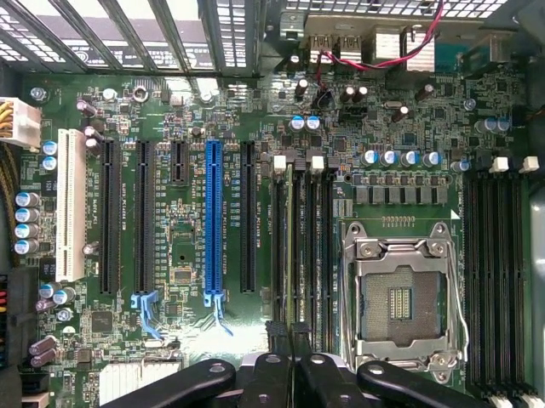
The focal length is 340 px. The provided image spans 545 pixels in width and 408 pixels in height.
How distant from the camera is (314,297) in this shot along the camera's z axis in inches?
8.18

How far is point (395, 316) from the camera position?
0.210 metres

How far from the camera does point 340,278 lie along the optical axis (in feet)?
0.688

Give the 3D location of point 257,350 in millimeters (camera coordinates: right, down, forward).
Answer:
(-9, 88, 206)

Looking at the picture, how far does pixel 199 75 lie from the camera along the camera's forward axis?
208mm

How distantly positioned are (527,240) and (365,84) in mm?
148

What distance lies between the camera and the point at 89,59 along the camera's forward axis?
19.0 cm

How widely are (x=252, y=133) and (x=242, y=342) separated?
0.130m

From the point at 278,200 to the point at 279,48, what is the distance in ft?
0.301

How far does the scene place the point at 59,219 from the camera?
7.36 inches

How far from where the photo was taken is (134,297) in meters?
0.190

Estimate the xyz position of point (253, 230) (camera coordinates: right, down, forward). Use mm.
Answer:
(-11, 14, 206)

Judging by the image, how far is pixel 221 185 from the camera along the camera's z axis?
0.669 feet

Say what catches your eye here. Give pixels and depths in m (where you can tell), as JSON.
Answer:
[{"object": "empty CPU socket", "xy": [401, 298], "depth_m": 0.211}, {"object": "ram", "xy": [289, 246]}, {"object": "slot bank", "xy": [322, 246], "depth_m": 0.209}]

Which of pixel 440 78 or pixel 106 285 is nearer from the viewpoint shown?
pixel 106 285

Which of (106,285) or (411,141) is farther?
(411,141)

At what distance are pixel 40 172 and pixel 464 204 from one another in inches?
10.48

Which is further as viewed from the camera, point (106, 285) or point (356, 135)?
point (356, 135)
